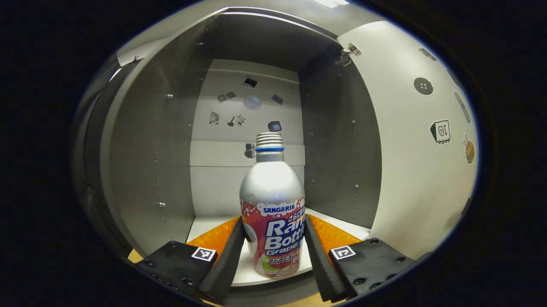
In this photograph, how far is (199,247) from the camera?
68 millimetres

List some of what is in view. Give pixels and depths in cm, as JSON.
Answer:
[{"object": "upright bottle", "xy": [272, 200], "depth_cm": 9.6}]

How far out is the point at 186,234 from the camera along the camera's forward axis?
0.18m

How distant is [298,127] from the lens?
1.506ft

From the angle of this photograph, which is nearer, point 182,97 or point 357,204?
point 182,97

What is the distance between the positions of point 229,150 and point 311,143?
24.5cm

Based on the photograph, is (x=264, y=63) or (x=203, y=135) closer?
(x=203, y=135)

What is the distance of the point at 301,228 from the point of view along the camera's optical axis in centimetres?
11.0

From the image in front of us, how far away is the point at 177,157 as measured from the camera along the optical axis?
8.56 inches

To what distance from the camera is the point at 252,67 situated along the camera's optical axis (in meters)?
0.41

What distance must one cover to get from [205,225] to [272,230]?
0.27m

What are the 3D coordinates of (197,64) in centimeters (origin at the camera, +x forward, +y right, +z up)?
(21.6, -18.8, 25.1)

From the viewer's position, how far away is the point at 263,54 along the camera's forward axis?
36.2cm

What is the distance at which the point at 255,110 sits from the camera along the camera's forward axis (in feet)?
1.33

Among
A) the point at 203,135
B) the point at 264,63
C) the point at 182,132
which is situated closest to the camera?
the point at 182,132

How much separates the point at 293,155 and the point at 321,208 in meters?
0.20

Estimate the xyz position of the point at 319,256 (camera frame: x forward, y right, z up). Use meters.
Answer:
(0.064, 0.028, -0.074)

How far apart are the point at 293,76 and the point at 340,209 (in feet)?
1.84
